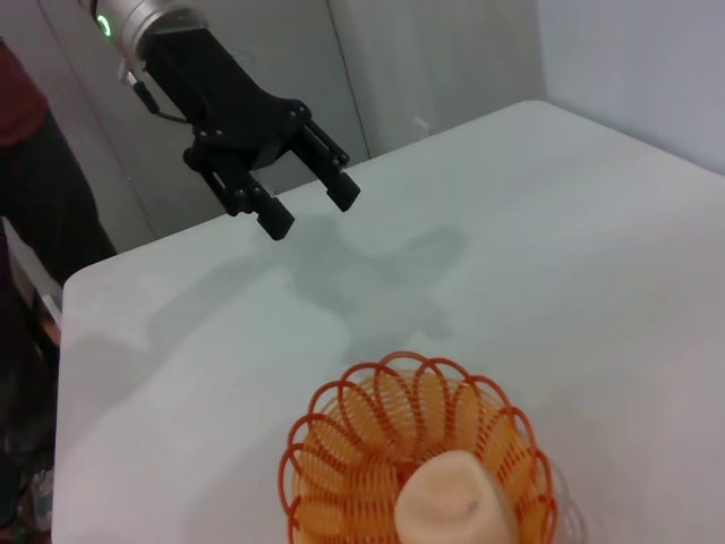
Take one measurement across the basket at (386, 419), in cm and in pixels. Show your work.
True size ~ 13.4 cm
Edges: (288, 447), (536, 447)
Size in pixels = 536 - 288 = 248 px
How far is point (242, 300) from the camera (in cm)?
63.9
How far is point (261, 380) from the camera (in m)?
0.537
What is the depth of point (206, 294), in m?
0.662
